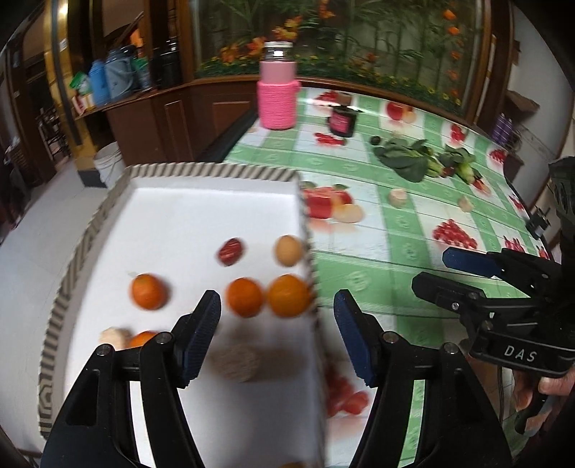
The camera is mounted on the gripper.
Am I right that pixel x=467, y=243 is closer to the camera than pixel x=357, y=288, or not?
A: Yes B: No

B

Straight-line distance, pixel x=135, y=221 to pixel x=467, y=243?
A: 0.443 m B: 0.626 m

A

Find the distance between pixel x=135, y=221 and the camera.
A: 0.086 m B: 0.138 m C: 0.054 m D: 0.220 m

D

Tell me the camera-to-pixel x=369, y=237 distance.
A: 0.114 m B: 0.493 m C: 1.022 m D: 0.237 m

D

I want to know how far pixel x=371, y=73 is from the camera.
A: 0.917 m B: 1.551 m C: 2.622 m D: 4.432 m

A

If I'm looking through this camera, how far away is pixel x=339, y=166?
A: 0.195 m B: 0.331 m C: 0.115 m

B

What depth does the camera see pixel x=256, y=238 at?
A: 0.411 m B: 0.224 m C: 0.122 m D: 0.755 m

B

